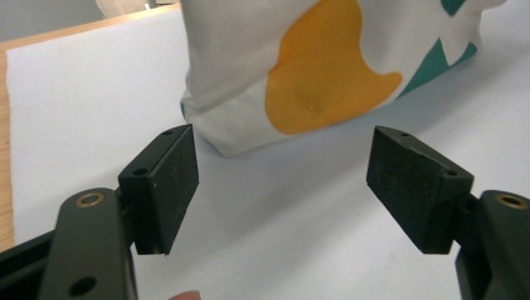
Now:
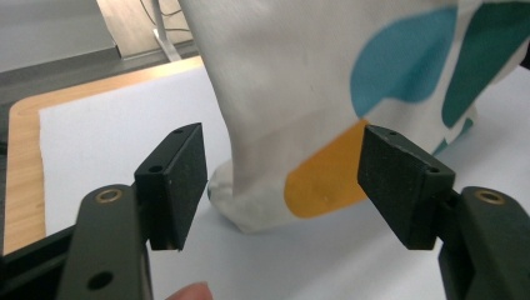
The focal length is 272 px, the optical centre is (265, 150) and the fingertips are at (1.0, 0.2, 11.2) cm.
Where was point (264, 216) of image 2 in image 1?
[245, 134]
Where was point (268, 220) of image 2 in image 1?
[250, 139]
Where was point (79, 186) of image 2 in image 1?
[49, 119]
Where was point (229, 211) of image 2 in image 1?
[205, 129]
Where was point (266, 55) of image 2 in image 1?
out of view
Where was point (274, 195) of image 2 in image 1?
[253, 107]
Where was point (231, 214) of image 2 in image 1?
[208, 132]
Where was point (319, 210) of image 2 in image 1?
[305, 123]
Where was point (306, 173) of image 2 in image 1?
[288, 76]
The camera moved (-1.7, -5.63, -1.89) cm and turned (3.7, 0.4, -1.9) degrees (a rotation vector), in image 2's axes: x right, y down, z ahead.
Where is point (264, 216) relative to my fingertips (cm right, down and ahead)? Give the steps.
Same point in image 1: (245, 134)
Lens distortion: small
Without the rotation = (245, 134) rotated by (-3.7, -0.4, 1.9) degrees = (243, 151)
Shift in y = 151 − 216 = -65 px
Pixels from centre = 151 − 150 = 1 px
Depth = (focal length × move down − pixels from centre × move ahead) / shift = (272 × (-5.63) − 1 × (-1.89)) / (-65) = (-1531.36 − (-1.89)) / (-65) = -1529.47 / (-65) = 23.5 cm
Right of the camera = (x − centre x) × depth / focal length = (264 − 265) × 23.5 / 272 = -0.1 cm
Down from the camera = (y − centre y) × depth / focal length = (216 − 150) × 23.5 / 272 = 5.7 cm
Offset = (right, down, depth) − fingertips = (-0.1, 5.7, 23.5) − (1.0, 0.2, 11.2) = (-1.1, 5.5, 12.3) cm
If I closed now, would that point be between the fingertips? no
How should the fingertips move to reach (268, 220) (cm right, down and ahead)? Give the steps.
Same point in image 1: (250, 139)
Lens distortion: small
Without the rotation = (250, 139) rotated by (-3.7, -0.4, 1.9) degrees = (248, 156)
Shift in y = 156 − 220 = -64 px
Pixels from centre = 156 − 150 = 6 px
Depth = (focal length × move down − pixels from centre × move ahead) / shift = (272 × (-5.63) − 6 × (-1.89)) / (-64) = (-1531.36 − (-11.34)) / (-64) = -1520.02 / (-64) = 23.8 cm
Right of the camera = (x − centre x) × depth / focal length = (268 − 265) × 23.8 / 272 = 0.3 cm
Down from the camera = (y − centre y) × depth / focal length = (220 − 150) × 23.8 / 272 = 6.1 cm
Offset = (right, down, depth) − fingertips = (0.3, 6.1, 23.8) − (1.0, 0.2, 11.2) = (-0.7, 5.9, 12.6) cm
If I closed now, would that point be between the fingertips? no
